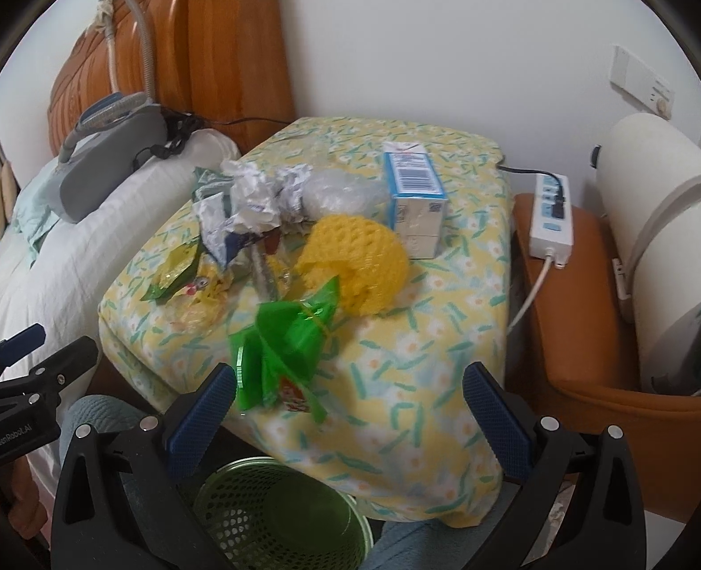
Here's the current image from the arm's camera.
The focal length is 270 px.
depth at the green wrapper at (288, 347): 5.8 inches
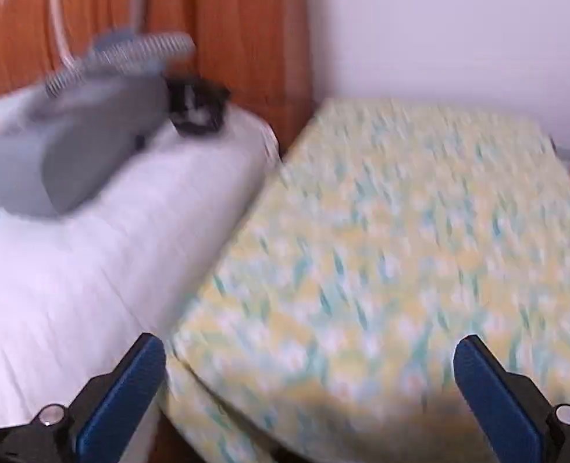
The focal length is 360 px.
depth at the flowered cloth at (402, 260): 11.8 inches
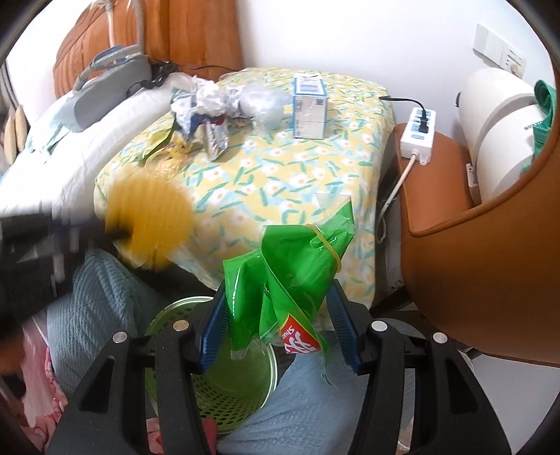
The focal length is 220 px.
depth at the blue-white carton at (310, 109): 9.0 inches
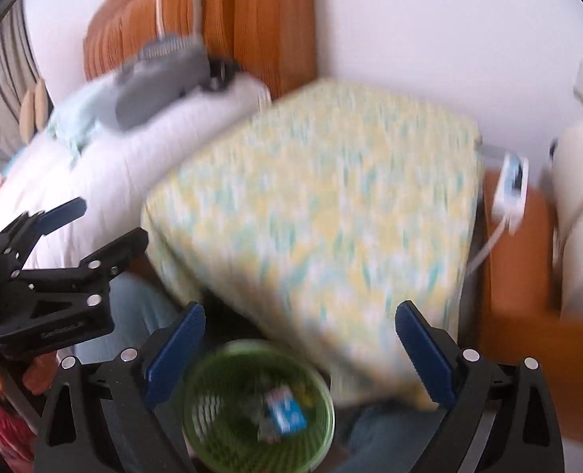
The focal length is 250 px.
depth at the blue-and-white carton at (286, 412): 17.7 inches
